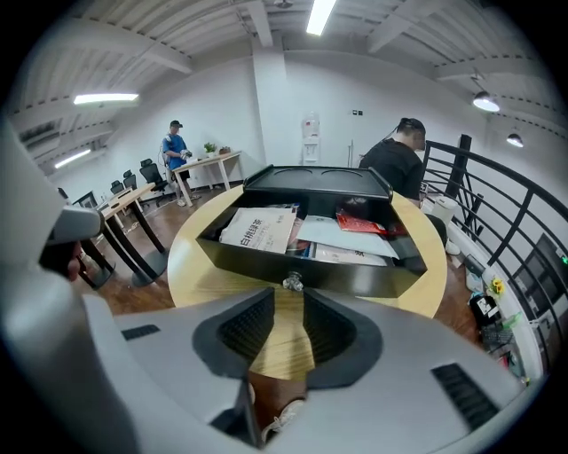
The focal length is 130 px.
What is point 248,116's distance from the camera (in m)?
2.16

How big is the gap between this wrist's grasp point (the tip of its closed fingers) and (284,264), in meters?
0.02

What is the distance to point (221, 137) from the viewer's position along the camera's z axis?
2.39 meters

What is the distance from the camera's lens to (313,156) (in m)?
2.27

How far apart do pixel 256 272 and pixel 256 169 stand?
299.4 cm

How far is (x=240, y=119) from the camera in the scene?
7.172 feet

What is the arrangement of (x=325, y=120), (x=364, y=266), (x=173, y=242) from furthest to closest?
1. (x=325, y=120)
2. (x=173, y=242)
3. (x=364, y=266)

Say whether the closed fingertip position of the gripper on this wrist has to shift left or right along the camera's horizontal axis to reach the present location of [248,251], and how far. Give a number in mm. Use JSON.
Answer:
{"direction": "left", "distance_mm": 29}

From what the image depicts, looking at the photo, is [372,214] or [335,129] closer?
[372,214]

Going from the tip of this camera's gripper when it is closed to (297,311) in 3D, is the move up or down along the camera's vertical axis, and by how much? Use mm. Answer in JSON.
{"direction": "down", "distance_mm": 37}

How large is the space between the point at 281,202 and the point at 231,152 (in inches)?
109.55

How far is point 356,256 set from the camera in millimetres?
139

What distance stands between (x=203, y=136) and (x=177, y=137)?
66.9cm

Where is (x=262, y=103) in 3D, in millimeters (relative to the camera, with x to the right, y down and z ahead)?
(-412, -2149, 1884)

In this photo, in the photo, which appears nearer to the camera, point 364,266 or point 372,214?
point 364,266

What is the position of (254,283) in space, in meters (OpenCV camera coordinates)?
(-0.039, 0.073, 0.156)

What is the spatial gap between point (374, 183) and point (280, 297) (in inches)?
8.97

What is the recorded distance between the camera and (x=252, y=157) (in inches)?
104.04

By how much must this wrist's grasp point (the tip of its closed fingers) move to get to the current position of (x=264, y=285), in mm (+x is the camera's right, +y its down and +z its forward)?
(-19, 21, 47)

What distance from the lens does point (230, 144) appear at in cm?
247.9

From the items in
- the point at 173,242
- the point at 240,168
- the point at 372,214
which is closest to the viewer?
the point at 372,214

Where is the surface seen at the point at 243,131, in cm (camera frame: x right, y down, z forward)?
(-84.7, -187.9, 233.8)

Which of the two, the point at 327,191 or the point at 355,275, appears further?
the point at 327,191

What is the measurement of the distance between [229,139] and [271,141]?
0.94m

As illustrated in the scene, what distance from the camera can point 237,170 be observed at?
9.181ft

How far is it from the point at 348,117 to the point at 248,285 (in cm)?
311.9

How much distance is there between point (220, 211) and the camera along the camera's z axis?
324 mm
